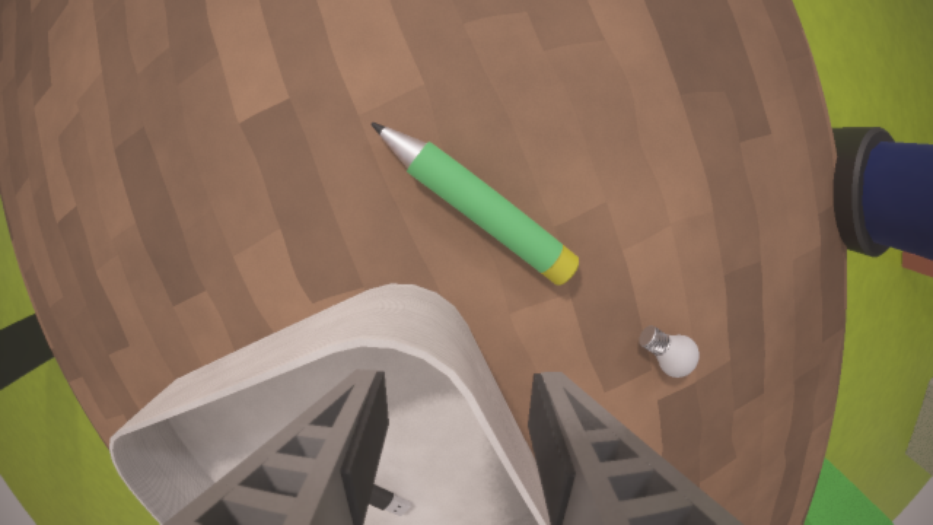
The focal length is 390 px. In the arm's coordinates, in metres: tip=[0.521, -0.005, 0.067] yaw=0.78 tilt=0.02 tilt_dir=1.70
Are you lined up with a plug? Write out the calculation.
Plug: at (388, 500)
Spot straight below the gripper: (457, 287)
Error right in the image: about -0.040 m
Error up in the image: about -0.128 m
Image right, in the arm's axes = (cos(yaw), sin(yaw)) = (cos(0.78), sin(0.78)) = (0.711, 0.703)
Image up, in the arm's axes = (-sin(yaw), cos(yaw)) = (-0.703, 0.711)
Move = error right * image right + error up * image up = -0.040 * (0.711, 0.703) + (-0.128) * (-0.703, 0.711) = (0.062, -0.119) m
Target = tip + move = (0.521, -0.005) + (0.062, -0.119) = (0.583, -0.124) m
Distance to move = sqrt(0.062^2 + (-0.119)^2) = 0.134 m
Lined up (within 0.02 m)? 0.134 >= 0.02, so no
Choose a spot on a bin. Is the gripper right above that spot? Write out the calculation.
Bin: at (422, 411)
Spot straight below the gripper: (457, 287)
Error right in the image: about -0.017 m
Error up in the image: about -0.066 m
Image right, in the arm's axes = (cos(yaw), sin(yaw)) = (cos(0.78), sin(0.78)) = (0.711, 0.703)
Image up, in the arm's axes = (-sin(yaw), cos(yaw)) = (-0.703, 0.711)
Move = error right * image right + error up * image up = -0.017 * (0.711, 0.703) + (-0.066) * (-0.703, 0.711) = (0.034, -0.059) m
Target = tip + move = (0.521, -0.005) + (0.034, -0.059) = (0.555, -0.064) m
Distance to move = sqrt(0.034^2 + (-0.059)^2) = 0.068 m
Lined up (within 0.02 m)? 0.068 >= 0.02, so no
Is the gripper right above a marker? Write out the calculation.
Marker: at (481, 204)
Spot straight below the gripper: (457, 287)
Error right in the image: about 0.009 m
Error up in the image: about 0.039 m
Image right, in the arm's axes = (cos(yaw), sin(yaw)) = (cos(0.78), sin(0.78)) = (0.711, 0.703)
Image up, in the arm's axes = (-sin(yaw), cos(yaw)) = (-0.703, 0.711)
Move = error right * image right + error up * image up = 0.009 * (0.711, 0.703) + 0.039 * (-0.703, 0.711) = (-0.021, 0.034) m
Target = tip + move = (0.521, -0.005) + (-0.021, 0.034) = (0.500, 0.029) m
Distance to move = sqrt((-0.021)^2 + 0.034^2) = 0.040 m
Lined up (within 0.02 m)? 0.040 >= 0.02, so no
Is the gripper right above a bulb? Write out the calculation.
Bulb: at (671, 350)
Spot straight below the gripper: (457, 287)
Error right in the image: about 0.104 m
Error up in the image: about -0.027 m
Image right, in the arm's axes = (cos(yaw), sin(yaw)) = (cos(0.78), sin(0.78)) = (0.711, 0.703)
Image up, in the arm's axes = (-sin(yaw), cos(yaw)) = (-0.703, 0.711)
Move = error right * image right + error up * image up = 0.104 * (0.711, 0.703) + (-0.027) * (-0.703, 0.711) = (0.093, 0.054) m
Target = tip + move = (0.521, -0.005) + (0.093, 0.054) = (0.614, 0.049) m
Distance to move = sqrt(0.093^2 + 0.054^2) = 0.108 m
Lined up (within 0.02 m)? 0.108 >= 0.02, so no
